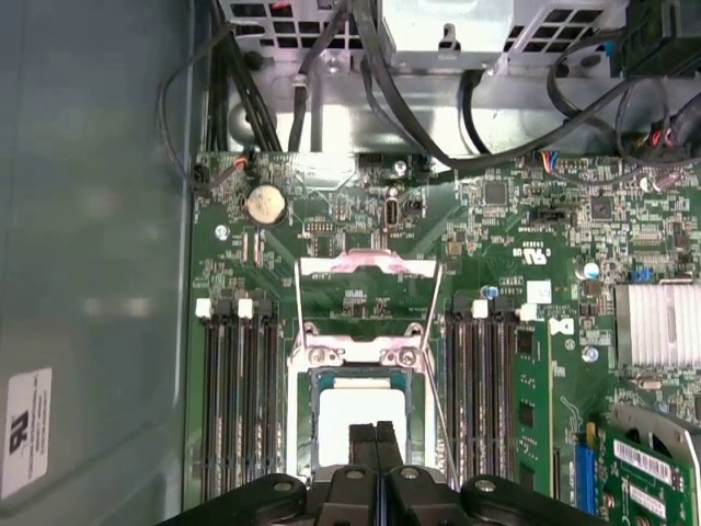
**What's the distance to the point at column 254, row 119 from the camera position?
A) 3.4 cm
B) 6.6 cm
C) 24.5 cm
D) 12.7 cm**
C

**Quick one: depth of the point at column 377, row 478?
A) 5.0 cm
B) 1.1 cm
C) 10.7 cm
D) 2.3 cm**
C

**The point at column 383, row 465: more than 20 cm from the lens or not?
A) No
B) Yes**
A

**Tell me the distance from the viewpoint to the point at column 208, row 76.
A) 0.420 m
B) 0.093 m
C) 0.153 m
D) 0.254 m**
D

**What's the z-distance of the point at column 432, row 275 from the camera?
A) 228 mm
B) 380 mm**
A

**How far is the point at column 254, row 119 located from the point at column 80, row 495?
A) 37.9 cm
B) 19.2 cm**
B

